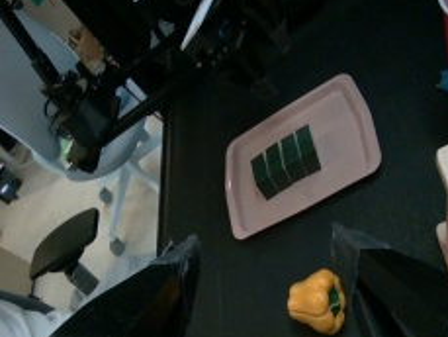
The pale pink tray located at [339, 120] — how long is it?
22.9 centimeters
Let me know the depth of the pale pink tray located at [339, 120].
45.1 centimeters
